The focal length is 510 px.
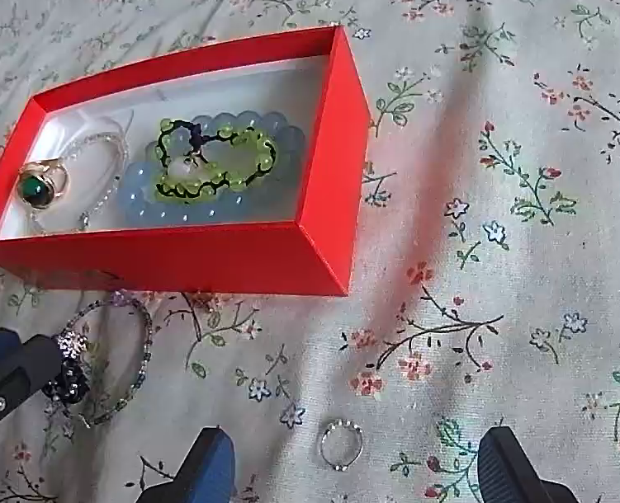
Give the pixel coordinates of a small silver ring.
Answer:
(339,447)

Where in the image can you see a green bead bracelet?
(218,164)

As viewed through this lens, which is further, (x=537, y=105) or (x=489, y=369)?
(x=537, y=105)

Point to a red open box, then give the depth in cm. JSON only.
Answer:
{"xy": [329, 215], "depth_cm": 17.6}

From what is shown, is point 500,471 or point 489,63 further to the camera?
point 489,63

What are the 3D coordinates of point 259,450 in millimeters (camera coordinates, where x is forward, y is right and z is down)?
(180, -20, 74)

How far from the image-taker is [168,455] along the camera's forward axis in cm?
18.7

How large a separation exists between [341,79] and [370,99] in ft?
0.189

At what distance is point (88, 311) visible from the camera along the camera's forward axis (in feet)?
0.792

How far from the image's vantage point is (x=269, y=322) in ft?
0.660

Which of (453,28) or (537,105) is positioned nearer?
(537,105)

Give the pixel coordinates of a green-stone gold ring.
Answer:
[40,185]

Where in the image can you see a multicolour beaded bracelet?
(126, 363)

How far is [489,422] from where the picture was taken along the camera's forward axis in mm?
162

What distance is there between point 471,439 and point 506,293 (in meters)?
0.057

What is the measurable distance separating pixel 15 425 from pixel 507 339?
242 mm

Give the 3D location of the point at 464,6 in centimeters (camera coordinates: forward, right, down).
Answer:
(25.7, 8.3, -14.2)

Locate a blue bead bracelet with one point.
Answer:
[136, 201]

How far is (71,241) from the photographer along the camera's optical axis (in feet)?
0.608

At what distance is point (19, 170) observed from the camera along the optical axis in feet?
0.791

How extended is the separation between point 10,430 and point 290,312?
0.168 meters

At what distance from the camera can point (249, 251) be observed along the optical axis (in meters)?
0.171

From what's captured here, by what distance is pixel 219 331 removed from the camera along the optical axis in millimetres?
206
